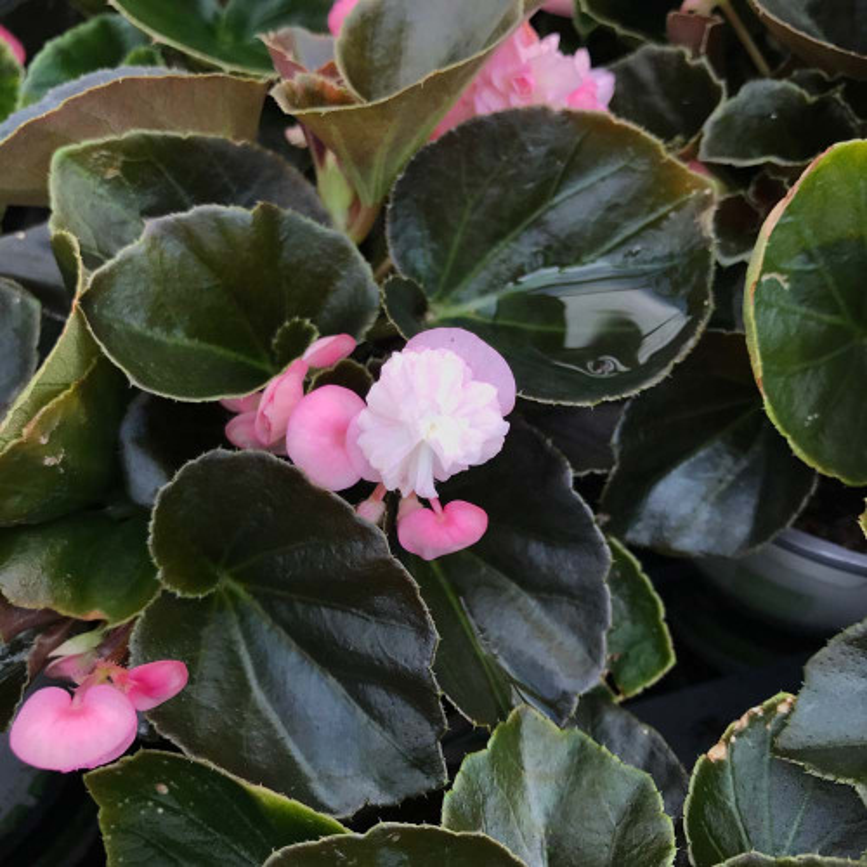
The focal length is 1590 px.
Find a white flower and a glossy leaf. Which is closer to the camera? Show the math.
White flower: at (429, 422), depth ≈ 25.2 cm
Glossy leaf: at (290, 638), depth ≈ 28.3 cm
Depths: 25.2 < 28.3
Answer: white flower
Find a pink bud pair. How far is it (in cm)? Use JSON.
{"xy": [92, 717], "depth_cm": 25.8}
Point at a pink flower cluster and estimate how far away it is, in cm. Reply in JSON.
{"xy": [391, 429], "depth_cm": 26.0}
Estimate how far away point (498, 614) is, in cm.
29.7
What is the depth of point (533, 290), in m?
0.312
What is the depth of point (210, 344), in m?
0.295
